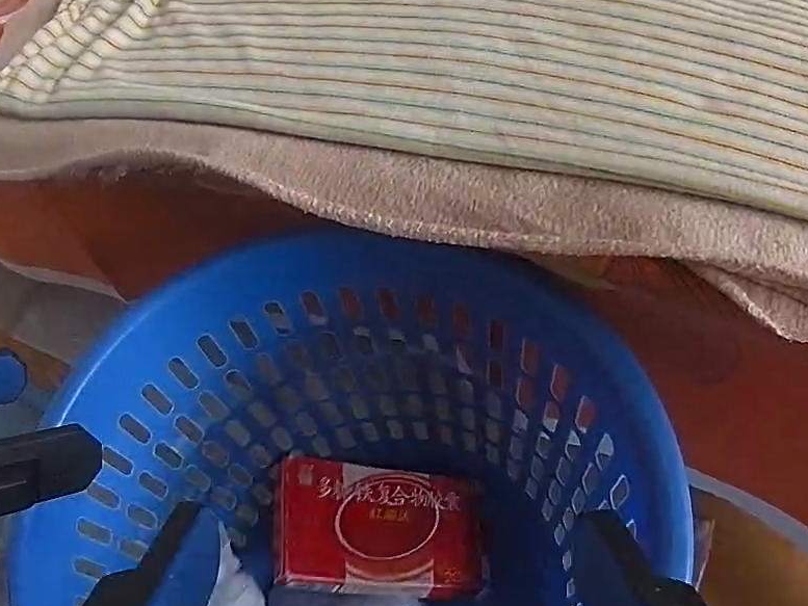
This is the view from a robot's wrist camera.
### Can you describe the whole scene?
The camera looks down into a blue slotted plastic basket that has a red box with Chinese writing near the bottom. Striped fabric and a fuzzy beige-pink cloth lie across the top of the view. Dark gripper parts show at the left and lower edges.

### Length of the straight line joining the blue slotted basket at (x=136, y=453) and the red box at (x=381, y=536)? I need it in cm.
16.0

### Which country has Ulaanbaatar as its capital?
Mongolia

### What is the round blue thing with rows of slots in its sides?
A plastic basket

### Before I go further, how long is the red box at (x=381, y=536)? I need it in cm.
12.9

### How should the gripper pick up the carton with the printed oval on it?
Grip it gently by its opposite sides so the thin cardboard isn't crushed, then lift it straight up.

